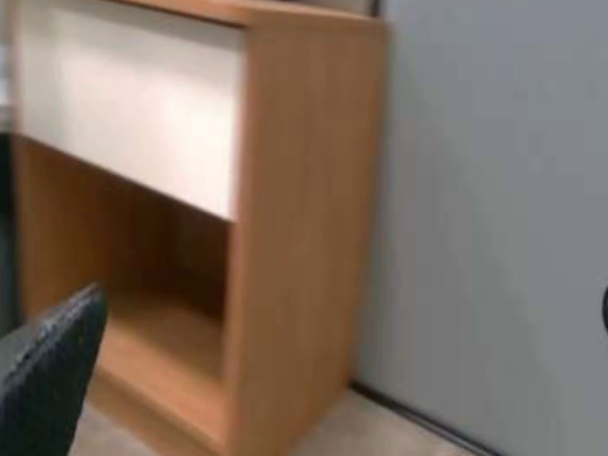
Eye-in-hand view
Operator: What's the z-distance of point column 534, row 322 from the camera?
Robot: 74.9 centimetres.
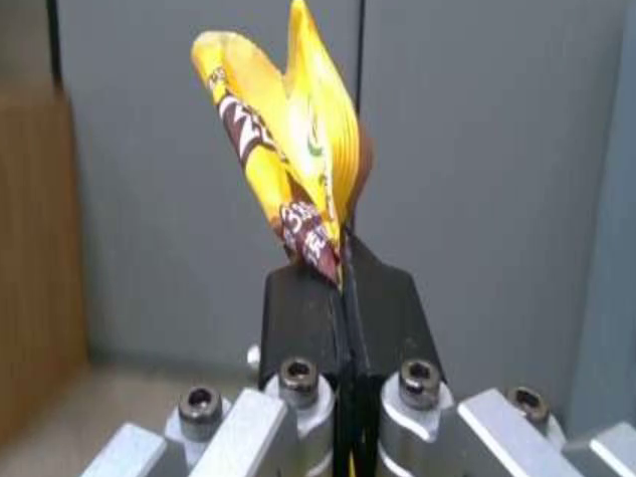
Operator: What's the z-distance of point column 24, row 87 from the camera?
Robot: 90.4 centimetres.
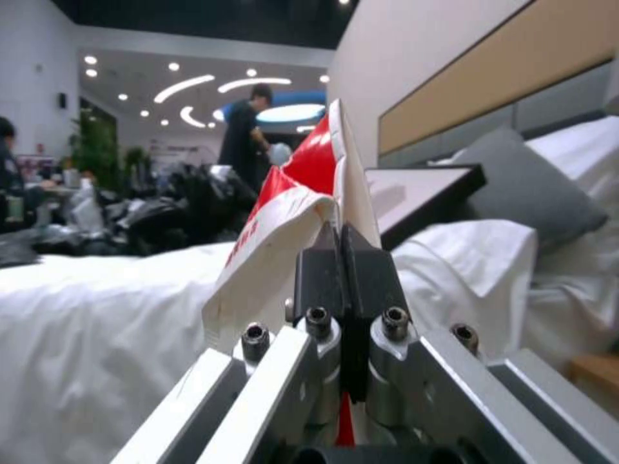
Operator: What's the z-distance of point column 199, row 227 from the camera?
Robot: 100.7 centimetres.
